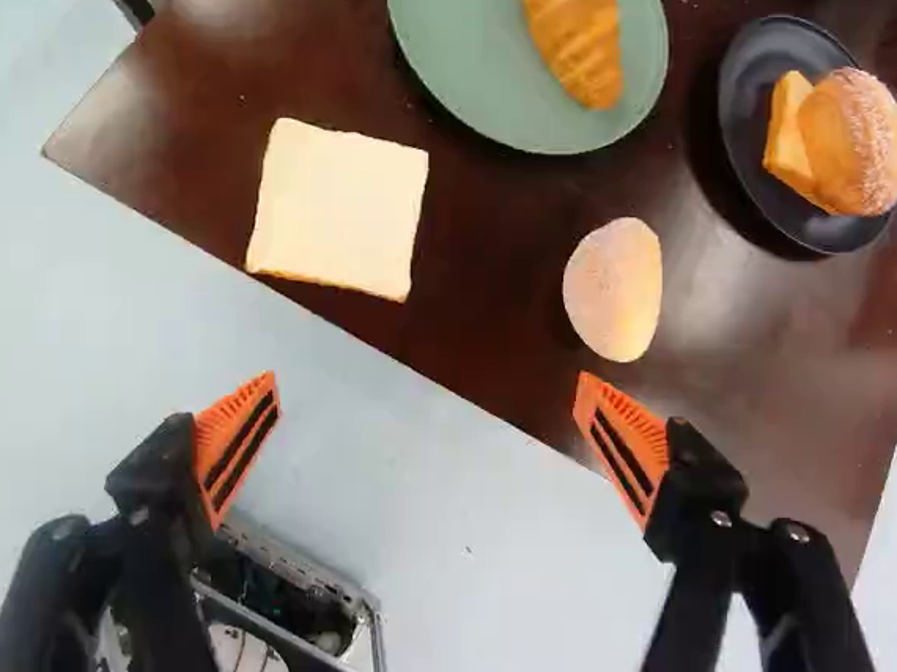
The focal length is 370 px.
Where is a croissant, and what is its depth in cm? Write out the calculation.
Position in the image: (573, 29)
Edge pixels: (529, 35), (618, 24)
Apparent size = sqrt((618 - 529)^2 + (35 - 24)^2) = 90 px
Real size: about 6.8 cm
Depth = focal length * real size / apparent size = 370 * 6.8 / 90 = 28.0 cm
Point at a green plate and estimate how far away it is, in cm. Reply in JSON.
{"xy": [460, 51], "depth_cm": 30.4}
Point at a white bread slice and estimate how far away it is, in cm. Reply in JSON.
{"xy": [339, 211], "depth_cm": 26.0}
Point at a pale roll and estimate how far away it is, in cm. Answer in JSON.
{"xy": [614, 290], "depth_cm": 25.8}
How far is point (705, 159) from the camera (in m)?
0.349
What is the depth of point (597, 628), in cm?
106.7
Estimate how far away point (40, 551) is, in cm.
9.2
